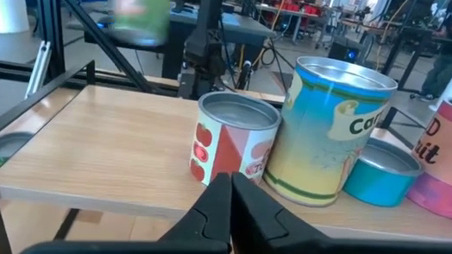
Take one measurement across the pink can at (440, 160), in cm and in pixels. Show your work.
Actual size: about 9.0 cm
Endpoints: (440, 104), (440, 214)
Apparent size = 214 - 104 = 110 px
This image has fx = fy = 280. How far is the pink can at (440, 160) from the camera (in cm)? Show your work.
Distance from the camera = focal length * actual size / apparent size = 280 * 9.0 / 110 = 22.9 cm
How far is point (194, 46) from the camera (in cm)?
66.7
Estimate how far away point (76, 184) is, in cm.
20.0
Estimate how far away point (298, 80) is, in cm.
19.6
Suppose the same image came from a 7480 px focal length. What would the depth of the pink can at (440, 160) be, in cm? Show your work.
Distance from the camera = focal length * actual size / apparent size = 7480 * 9.0 / 110 = 612.0 cm
